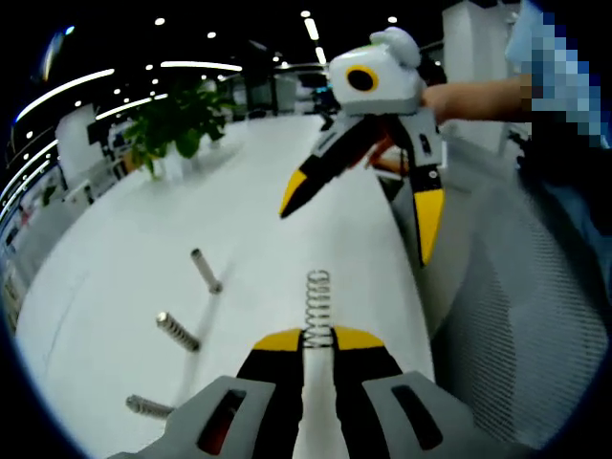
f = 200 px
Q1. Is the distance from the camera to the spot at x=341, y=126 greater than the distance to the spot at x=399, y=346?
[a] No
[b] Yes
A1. [b]

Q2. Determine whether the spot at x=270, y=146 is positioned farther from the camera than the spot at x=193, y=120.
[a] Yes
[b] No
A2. [a]

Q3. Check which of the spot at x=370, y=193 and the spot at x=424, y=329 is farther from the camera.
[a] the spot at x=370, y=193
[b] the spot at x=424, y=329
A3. [a]

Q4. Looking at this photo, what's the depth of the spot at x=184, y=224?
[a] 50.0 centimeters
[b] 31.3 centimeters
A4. [b]

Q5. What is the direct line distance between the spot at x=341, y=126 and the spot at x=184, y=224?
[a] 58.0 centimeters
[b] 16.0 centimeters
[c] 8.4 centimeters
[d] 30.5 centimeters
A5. [d]

